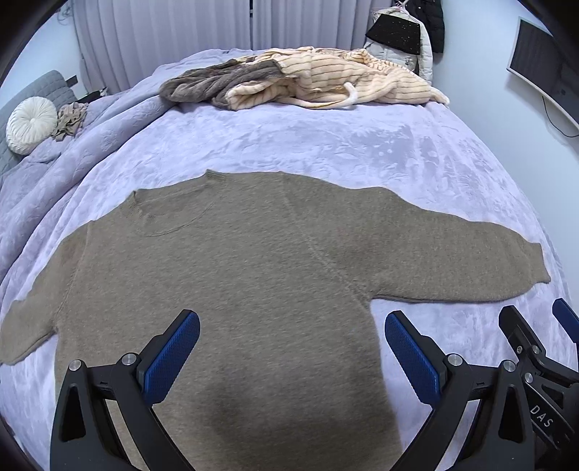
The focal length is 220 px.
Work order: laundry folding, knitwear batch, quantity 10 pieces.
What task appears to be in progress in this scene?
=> A robot appears to be preparing to fold a garment laid flat on a bed.
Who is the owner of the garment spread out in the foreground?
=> The photo does not show who owns the garment.
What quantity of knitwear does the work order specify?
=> The work order specifies a quantity of 10 pieces.
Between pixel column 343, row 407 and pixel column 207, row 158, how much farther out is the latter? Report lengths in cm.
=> 17.5 cm more distance.
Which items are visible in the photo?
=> Bed, long-sleeved garment, heaped knitwear, round cushion, curtains, wall-mounted screen, grippers.
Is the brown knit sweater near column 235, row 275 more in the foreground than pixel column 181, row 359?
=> no
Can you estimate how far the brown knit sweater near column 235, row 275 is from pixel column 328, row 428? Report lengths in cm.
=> That's roughly 17.3 cm.
